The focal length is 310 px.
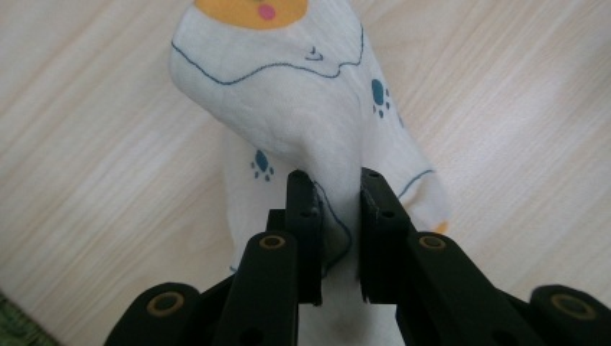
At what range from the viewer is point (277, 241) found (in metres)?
0.074

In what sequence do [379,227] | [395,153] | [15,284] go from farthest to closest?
[15,284] → [395,153] → [379,227]

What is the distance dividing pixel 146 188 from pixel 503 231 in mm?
194

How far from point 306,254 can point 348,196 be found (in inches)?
0.87

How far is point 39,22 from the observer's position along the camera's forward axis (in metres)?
0.159

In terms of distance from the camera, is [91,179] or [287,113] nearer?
[287,113]

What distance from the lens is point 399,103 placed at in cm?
16.3

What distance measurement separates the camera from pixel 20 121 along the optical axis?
163mm

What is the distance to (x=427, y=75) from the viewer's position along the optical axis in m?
0.162

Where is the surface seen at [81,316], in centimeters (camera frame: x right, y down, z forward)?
(-12.5, 8.0, 17.2)

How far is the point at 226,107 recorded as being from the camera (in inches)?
3.93

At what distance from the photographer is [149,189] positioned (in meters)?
0.166

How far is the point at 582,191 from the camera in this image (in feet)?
0.549

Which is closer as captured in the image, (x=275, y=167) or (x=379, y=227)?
(x=379, y=227)

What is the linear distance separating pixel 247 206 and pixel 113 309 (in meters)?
0.101

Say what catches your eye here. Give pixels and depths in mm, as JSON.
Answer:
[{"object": "white sock", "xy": [303, 108], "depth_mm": 91}]

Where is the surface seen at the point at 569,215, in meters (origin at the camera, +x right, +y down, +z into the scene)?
(0.143, 0.023, 0.168)

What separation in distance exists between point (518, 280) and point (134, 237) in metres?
0.211
